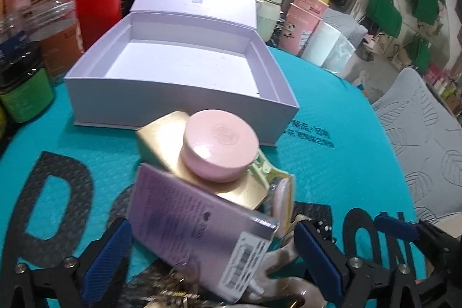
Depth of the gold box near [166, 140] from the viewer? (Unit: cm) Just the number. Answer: 14.3
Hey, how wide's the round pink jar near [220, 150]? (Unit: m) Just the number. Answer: 0.047
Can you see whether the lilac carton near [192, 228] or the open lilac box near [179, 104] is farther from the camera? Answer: open lilac box
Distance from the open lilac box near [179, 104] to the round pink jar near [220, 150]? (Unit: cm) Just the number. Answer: 7.2
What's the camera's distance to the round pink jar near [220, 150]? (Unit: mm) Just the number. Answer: 119
